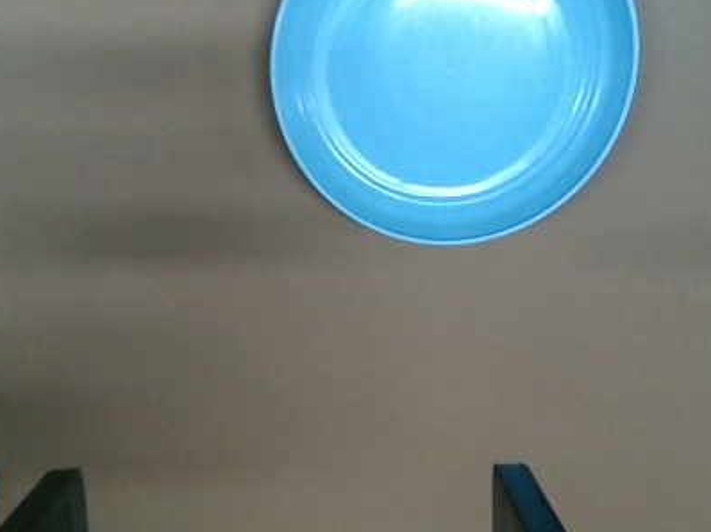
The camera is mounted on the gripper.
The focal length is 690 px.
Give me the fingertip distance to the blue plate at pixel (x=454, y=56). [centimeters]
The gap is 28.2 cm.

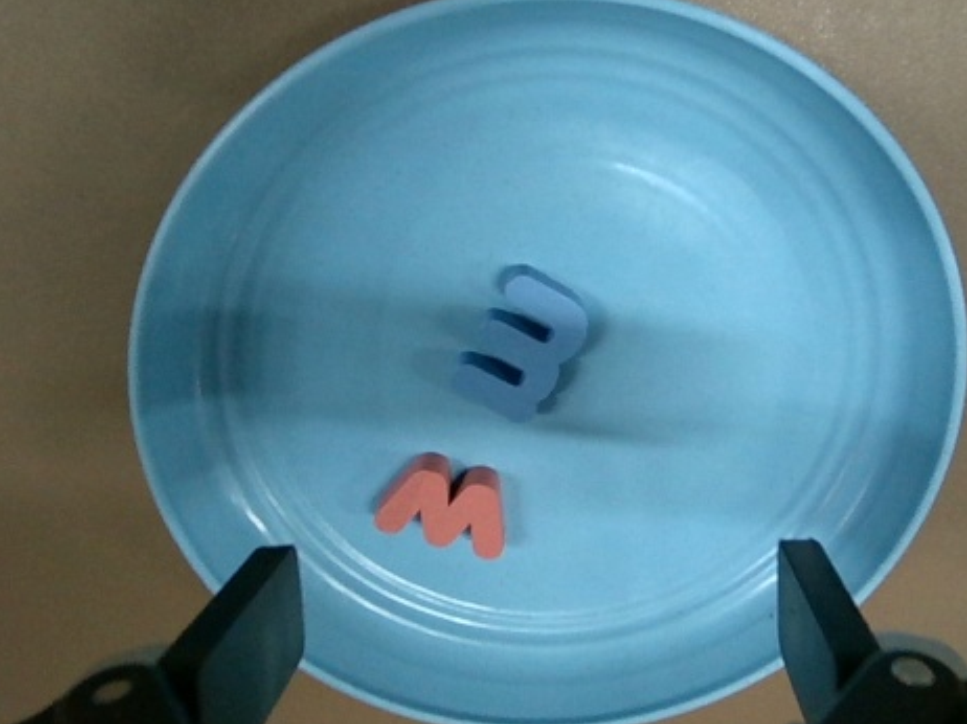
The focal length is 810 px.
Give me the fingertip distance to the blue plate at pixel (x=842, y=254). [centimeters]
The gap is 10.3 cm.

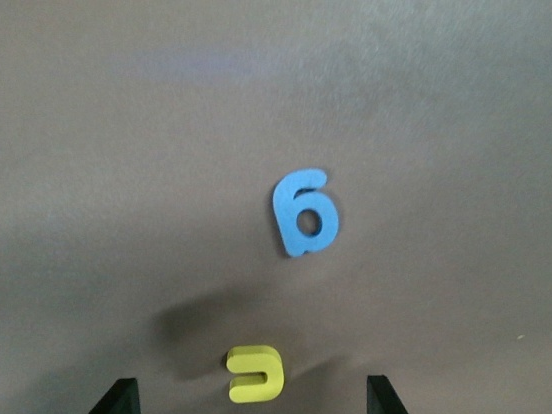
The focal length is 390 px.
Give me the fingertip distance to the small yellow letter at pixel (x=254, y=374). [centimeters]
The gap is 1.1 cm.

